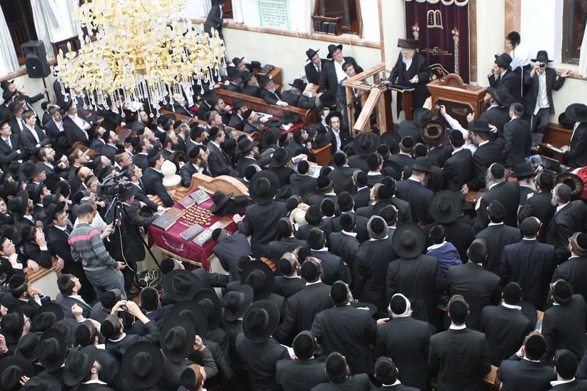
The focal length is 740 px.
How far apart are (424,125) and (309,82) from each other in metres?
4.33

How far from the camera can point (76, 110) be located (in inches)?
524

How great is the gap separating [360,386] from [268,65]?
35.8 ft

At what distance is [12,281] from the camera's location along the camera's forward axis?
24.3 feet

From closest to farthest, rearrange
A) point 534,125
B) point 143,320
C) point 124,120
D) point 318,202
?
point 143,320, point 318,202, point 534,125, point 124,120

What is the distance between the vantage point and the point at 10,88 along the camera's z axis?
13785mm

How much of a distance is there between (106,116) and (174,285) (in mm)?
7422

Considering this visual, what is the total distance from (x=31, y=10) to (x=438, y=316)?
11.6 meters

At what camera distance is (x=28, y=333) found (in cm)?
665

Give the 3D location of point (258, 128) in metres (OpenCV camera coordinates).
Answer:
(-0.60, -1.16, 12.80)

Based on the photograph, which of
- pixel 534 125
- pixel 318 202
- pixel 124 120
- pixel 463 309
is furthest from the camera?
pixel 124 120

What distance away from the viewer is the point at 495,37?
1129cm

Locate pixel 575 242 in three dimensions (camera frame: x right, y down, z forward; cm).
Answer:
(249, 41, 650)

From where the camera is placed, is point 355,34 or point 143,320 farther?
point 355,34

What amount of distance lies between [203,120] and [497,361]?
8.37 metres

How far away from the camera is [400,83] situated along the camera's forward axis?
12.4 meters

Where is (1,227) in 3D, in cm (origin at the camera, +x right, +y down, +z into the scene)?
(-352, 39, 892)

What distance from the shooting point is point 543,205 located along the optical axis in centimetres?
766

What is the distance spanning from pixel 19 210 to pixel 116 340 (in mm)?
3638

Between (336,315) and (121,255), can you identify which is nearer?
(336,315)

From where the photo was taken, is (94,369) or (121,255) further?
(121,255)

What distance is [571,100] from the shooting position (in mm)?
11019

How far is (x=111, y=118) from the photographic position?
44.6ft
